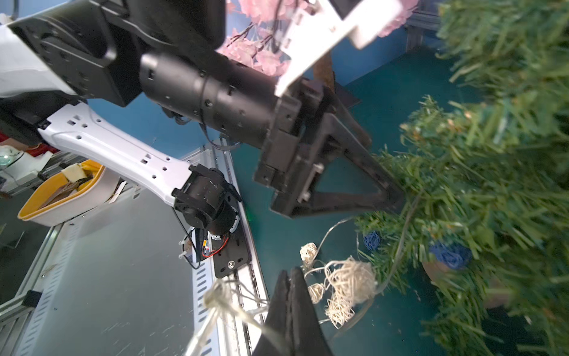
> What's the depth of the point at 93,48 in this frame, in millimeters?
144 mm
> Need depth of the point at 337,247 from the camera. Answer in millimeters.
369 mm
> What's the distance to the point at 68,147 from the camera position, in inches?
11.1 in
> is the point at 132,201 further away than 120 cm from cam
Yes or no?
no
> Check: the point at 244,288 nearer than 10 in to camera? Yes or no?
no
